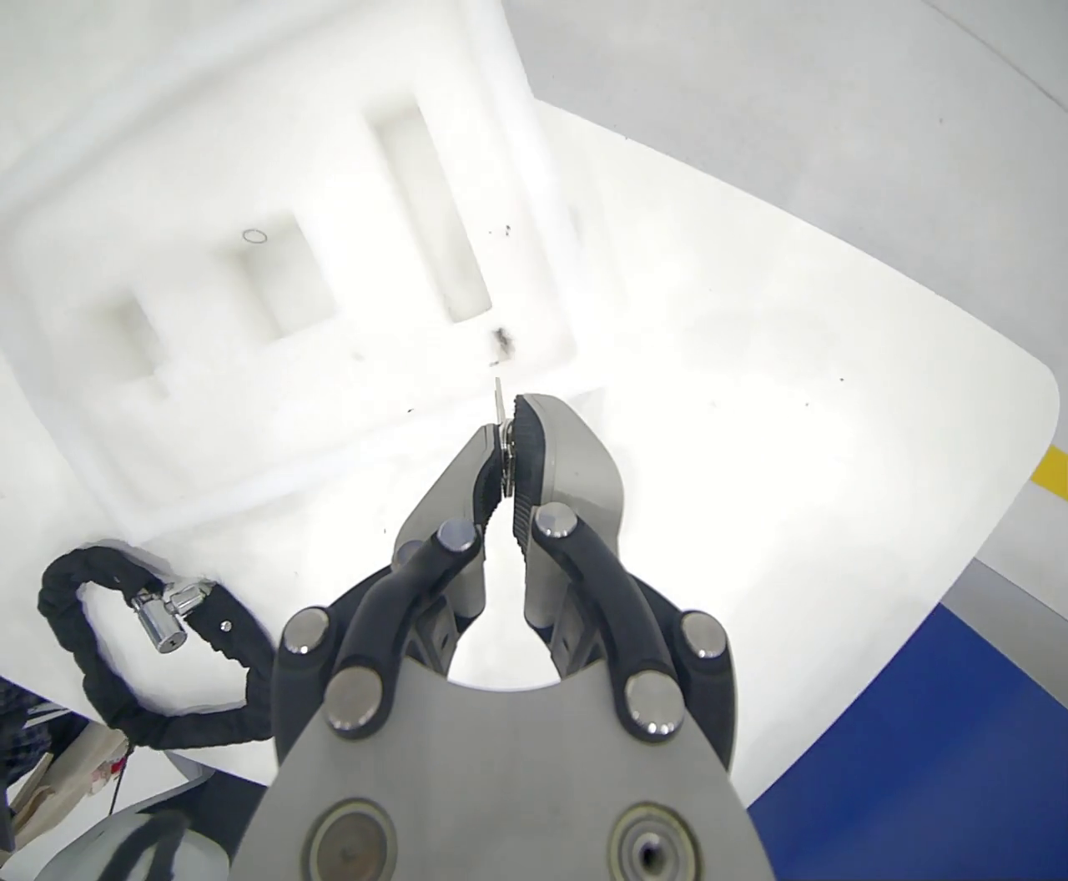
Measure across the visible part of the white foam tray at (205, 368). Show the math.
True size ~ 20.3 cm
Edge pixels: (204, 31), (344, 466)
Size in the image = sqrt((344 - 204)**2 + (466 - 31)**2) = 457 px
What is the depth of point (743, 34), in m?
0.575
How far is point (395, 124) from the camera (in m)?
0.169
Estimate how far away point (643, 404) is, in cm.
24.2
